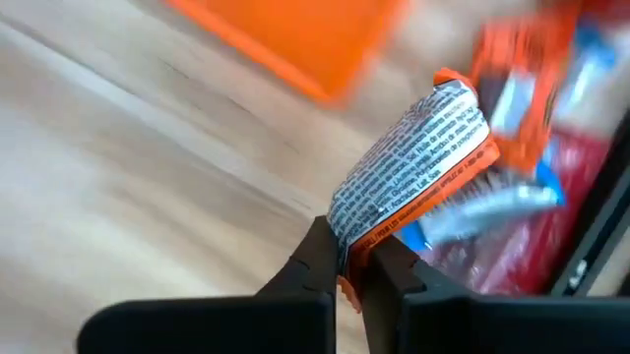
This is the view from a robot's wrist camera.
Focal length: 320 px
please estimate depth for the orange candy wrapper seen at (413, 161)
Measure in inches. Just the number. Answer: 3
Between pixel (153, 190) and the orange candy wrapper seen at (413, 161), what's the distance? Measure in inches. Just the number. Answer: 7
Range to pixel (153, 190)? Measure in inches. Just the number. Answer: 8
Estimate depth: pixel (343, 337). Measure in inches. Just the number. Answer: 8
is pixel (410, 232) closer than 4 inches to the camera Answer: No.
